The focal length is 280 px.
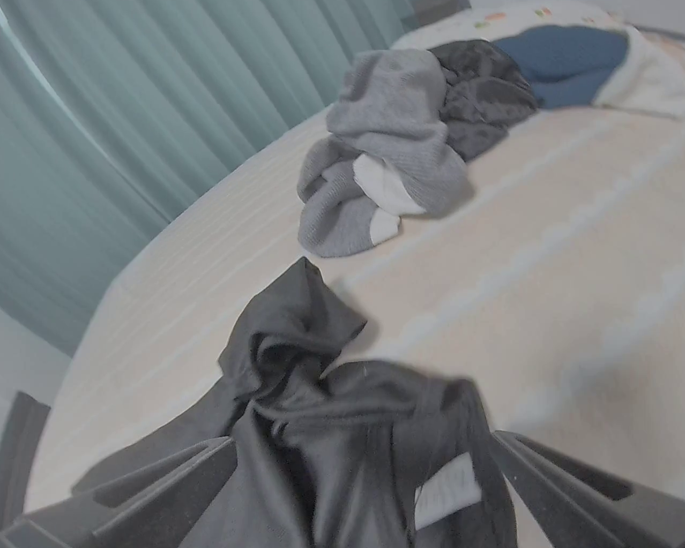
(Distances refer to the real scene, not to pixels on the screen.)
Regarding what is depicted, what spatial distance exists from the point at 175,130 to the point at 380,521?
61.00 inches

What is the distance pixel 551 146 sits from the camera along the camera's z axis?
0.718 ft

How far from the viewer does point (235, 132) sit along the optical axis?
1.226 metres

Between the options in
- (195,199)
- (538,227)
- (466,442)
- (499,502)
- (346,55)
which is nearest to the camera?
(499,502)

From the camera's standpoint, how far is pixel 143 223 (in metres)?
1.349

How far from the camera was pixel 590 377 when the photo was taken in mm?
97

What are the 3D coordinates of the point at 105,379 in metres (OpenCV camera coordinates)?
(-0.449, 0.186, 0.403)

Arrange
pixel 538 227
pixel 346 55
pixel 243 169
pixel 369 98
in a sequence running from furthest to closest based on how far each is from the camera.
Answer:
pixel 346 55
pixel 243 169
pixel 369 98
pixel 538 227

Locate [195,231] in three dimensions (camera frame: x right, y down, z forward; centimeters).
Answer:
(-37.0, -11.2, 66.0)

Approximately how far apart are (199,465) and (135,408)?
0.327 meters

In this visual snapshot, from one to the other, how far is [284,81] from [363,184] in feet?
4.027

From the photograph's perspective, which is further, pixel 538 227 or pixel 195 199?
pixel 195 199

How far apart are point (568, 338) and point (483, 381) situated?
5.1cm

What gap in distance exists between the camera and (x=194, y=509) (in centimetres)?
5.7

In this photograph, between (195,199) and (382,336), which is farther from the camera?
(195,199)

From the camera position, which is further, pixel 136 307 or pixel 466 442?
pixel 136 307

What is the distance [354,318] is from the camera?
0.166m

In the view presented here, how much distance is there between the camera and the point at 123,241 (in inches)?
53.70

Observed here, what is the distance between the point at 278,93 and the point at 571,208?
136.3cm

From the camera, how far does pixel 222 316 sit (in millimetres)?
301

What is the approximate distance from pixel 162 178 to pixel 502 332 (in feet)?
5.211

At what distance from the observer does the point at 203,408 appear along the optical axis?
0.204 m

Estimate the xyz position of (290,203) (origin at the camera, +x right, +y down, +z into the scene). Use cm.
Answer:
(-7.9, -10.7, 41.8)
